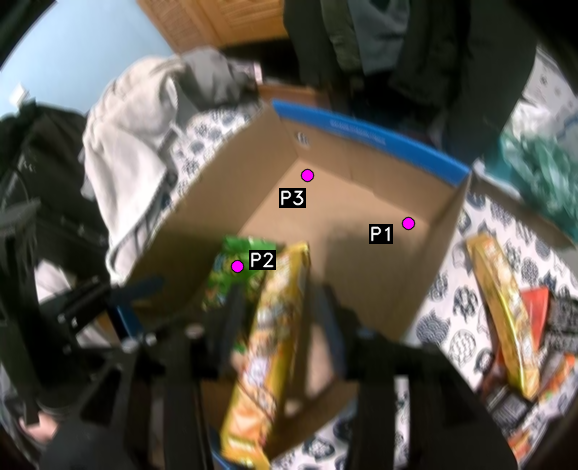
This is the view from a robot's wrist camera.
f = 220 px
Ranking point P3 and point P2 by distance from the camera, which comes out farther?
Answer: Point P3 is the farther one.
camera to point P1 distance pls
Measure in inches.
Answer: Roughly 9.2 inches from the viewpoint.
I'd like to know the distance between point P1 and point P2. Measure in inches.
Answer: Looks like 8.0 inches.
